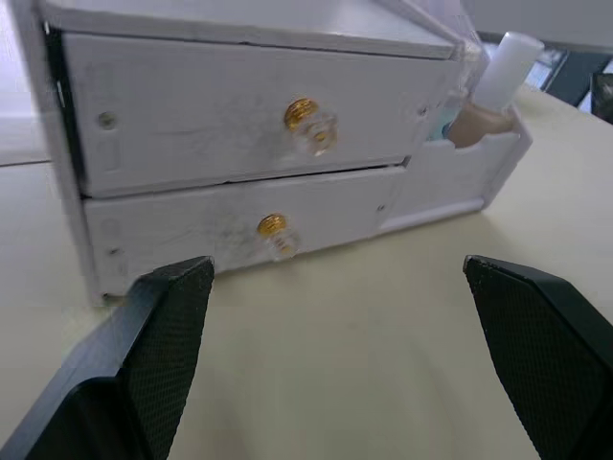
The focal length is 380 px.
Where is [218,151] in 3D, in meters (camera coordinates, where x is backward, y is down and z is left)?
(-0.138, -0.028, 0.031)

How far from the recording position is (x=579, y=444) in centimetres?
6.2

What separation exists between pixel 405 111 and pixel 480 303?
4.17 inches

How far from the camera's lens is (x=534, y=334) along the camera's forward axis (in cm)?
7.3

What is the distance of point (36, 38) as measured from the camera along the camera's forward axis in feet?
0.317

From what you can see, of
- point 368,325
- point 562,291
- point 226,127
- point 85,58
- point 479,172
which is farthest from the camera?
point 479,172

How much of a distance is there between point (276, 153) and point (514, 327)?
0.104 metres

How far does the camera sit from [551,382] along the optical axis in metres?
0.068

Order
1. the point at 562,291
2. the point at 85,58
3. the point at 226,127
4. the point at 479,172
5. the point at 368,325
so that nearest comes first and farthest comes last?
1. the point at 562,291
2. the point at 85,58
3. the point at 226,127
4. the point at 368,325
5. the point at 479,172

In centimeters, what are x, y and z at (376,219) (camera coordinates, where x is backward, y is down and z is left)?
(-22.2, -0.5, -4.2)

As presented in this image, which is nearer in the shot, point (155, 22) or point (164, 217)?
point (155, 22)

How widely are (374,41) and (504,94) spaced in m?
0.141

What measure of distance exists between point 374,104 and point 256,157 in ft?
0.183

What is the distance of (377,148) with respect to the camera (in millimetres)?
180

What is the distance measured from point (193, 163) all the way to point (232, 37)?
4.4 cm

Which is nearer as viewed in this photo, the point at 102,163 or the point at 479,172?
the point at 102,163

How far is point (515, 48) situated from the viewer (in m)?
0.225

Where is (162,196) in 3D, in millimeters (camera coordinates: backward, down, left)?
(-141, -12, 53)

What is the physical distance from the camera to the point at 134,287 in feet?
0.242

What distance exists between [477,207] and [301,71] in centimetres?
20.8

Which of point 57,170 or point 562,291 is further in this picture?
point 57,170

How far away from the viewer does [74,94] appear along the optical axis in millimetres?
105

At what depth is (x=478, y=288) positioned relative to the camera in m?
0.096
